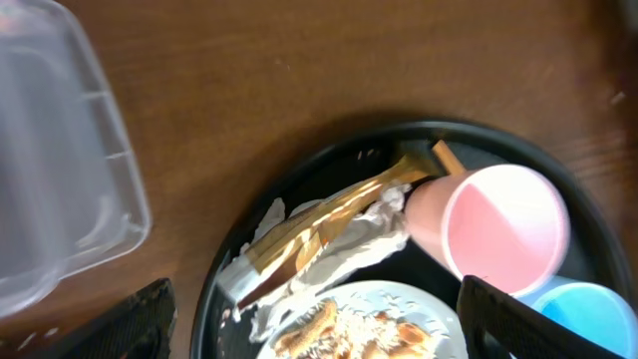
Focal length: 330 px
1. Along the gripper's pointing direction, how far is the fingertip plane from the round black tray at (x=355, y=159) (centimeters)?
Something like 16.9 centimeters.
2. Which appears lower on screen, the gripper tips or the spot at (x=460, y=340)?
In the photo, the spot at (x=460, y=340) appears lower than the gripper tips.
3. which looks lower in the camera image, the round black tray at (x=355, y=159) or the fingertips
The fingertips are lower in the camera image.
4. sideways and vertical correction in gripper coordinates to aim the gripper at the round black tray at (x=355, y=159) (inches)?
Move 1.1 inches right and 1.0 inches down.
